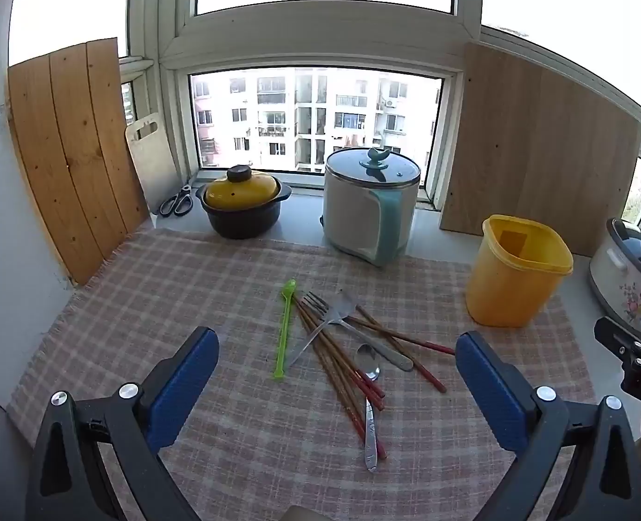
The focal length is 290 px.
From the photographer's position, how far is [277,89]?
23.34 inches

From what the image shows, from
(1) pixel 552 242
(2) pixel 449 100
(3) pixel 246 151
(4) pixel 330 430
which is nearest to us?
(4) pixel 330 430

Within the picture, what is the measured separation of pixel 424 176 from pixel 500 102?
0.924 feet

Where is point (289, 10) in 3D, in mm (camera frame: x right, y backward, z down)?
(-72, -417, -506)

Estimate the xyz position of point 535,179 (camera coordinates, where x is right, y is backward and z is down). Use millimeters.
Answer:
(464, -474, -173)

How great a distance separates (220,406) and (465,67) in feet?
2.230

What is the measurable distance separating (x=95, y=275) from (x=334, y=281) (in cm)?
47.9

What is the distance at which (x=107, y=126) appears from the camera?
16.33 inches

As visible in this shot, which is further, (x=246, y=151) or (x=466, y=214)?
(x=246, y=151)

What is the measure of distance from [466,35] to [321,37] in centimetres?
29.6

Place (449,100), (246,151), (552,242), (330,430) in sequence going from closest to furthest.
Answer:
(330,430)
(552,242)
(449,100)
(246,151)

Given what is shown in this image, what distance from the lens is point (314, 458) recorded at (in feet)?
0.831

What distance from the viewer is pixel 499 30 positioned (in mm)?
383

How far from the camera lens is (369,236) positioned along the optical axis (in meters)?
0.461

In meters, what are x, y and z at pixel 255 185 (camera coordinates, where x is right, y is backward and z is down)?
(-0.124, -0.520, -0.141)

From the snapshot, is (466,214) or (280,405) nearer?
(280,405)

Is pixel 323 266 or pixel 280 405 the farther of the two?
pixel 323 266

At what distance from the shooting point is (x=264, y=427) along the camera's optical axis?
0.919 feet

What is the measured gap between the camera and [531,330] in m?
0.367

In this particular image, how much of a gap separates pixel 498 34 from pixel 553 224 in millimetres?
462

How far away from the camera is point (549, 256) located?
34.6cm

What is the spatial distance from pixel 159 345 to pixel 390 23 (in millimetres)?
687

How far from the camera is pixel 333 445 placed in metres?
0.265
